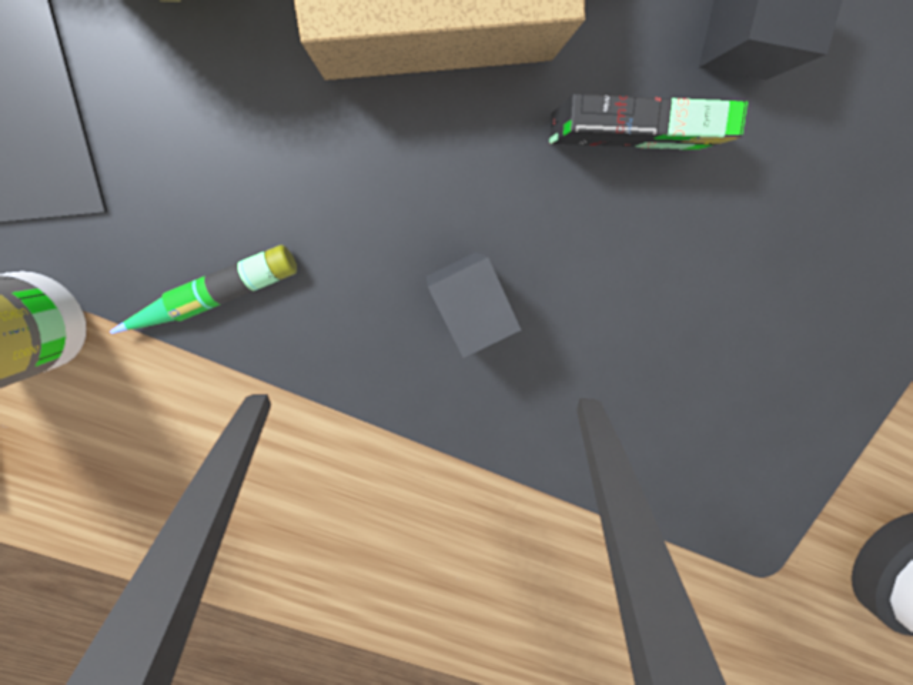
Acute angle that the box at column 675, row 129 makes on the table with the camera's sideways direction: 1 degree
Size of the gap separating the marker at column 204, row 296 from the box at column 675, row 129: 152 mm
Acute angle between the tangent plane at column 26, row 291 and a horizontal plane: 90 degrees
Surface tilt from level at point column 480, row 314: 0 degrees
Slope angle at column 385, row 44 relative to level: 90 degrees
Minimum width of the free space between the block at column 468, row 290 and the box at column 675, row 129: 69 mm
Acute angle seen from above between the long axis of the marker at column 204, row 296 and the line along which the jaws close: 23 degrees
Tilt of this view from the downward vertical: 15 degrees
